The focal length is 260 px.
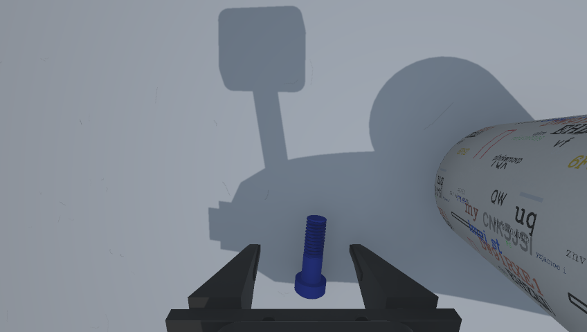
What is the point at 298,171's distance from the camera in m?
0.162

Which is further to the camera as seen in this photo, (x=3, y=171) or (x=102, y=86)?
(x=3, y=171)

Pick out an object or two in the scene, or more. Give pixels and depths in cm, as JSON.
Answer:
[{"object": "bolt", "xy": [312, 260], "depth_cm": 15.0}]

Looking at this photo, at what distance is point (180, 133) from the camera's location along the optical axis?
17.7 centimetres

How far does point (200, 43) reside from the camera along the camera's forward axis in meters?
0.168

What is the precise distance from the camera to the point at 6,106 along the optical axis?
207 mm

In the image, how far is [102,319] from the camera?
20.6 centimetres

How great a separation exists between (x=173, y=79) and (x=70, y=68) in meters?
0.085

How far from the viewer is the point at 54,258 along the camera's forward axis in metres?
0.211

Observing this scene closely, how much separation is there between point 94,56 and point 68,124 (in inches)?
2.14

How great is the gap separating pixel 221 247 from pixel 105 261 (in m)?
0.099

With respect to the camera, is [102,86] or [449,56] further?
[102,86]

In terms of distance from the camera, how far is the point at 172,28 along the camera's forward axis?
0.562ft

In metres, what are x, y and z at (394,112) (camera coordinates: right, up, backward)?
(0.056, 0.030, -0.148)

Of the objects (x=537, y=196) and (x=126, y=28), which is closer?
(x=537, y=196)

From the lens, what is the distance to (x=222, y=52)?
0.543 feet

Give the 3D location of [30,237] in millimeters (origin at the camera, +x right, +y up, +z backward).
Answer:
(-215, -58, -215)

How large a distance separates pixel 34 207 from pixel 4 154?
5.0 cm
